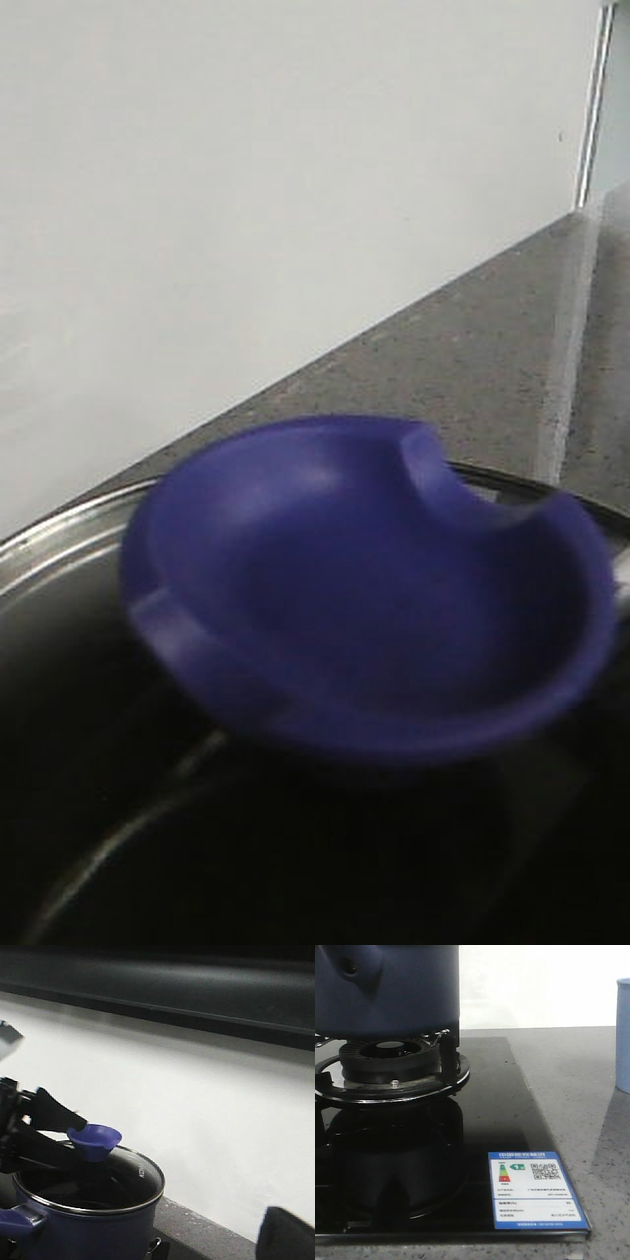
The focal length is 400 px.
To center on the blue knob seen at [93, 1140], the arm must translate left.
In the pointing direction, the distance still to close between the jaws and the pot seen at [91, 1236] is 23 cm.
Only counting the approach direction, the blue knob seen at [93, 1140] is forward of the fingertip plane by 30 cm.
